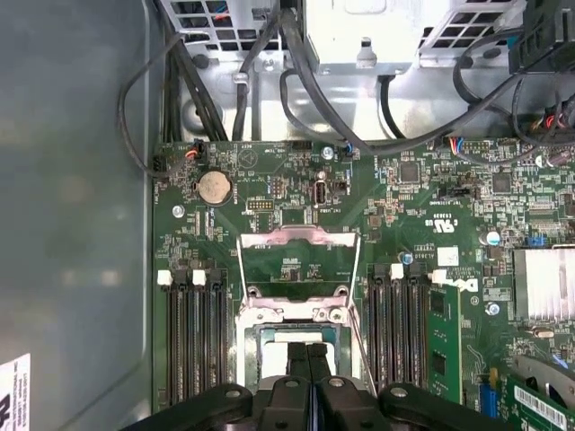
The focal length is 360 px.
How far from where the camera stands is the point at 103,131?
0.563ft

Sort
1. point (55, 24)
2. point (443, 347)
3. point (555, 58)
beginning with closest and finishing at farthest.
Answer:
point (55, 24)
point (555, 58)
point (443, 347)

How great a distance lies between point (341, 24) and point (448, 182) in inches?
4.96

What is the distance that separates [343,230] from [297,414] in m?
0.144

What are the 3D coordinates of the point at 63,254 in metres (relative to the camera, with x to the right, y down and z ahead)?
(-0.087, 0.014, 0.138)

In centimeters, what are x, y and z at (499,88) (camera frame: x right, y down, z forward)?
(12.5, -7.7, 20.6)

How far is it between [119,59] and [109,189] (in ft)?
0.232

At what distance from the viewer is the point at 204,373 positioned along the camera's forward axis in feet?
0.714

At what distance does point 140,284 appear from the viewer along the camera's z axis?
0.212 m

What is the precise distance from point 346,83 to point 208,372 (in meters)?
0.208

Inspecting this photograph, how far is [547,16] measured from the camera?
0.158 meters

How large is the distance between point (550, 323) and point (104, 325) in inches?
10.06

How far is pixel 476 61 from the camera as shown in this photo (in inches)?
9.61

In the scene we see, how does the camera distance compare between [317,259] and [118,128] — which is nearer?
[118,128]

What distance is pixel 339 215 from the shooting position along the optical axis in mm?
224

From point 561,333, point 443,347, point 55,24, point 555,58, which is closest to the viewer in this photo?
point 55,24

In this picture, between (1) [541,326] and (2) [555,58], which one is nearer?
(2) [555,58]

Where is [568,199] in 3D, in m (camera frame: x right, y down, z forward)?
(0.178, -0.012, 0.222)

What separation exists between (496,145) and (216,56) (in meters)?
0.193

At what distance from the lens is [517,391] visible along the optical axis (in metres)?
0.186

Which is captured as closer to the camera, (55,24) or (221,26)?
(55,24)

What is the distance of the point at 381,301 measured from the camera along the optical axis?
0.218 metres

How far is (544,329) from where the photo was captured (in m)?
0.217
